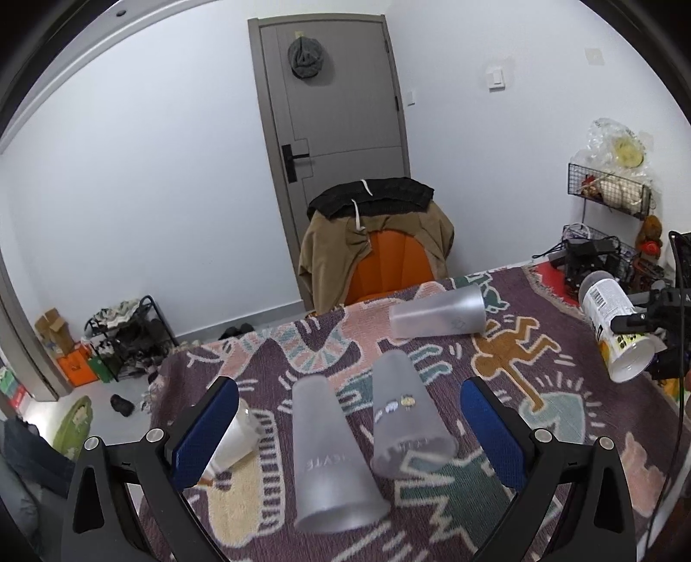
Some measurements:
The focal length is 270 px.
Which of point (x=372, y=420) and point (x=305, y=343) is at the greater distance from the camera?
I think point (x=305, y=343).

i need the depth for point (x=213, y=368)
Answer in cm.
Maybe 40.1 cm.

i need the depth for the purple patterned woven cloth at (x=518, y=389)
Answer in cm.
Approximately 29.6 cm.

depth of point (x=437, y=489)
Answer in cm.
Looks like 21.5 cm.

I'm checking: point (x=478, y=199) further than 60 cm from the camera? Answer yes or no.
Yes

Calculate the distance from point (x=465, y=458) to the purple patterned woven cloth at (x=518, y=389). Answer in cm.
About 13.0 cm, straight-line.

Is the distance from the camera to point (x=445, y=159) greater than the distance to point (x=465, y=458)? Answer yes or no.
Yes

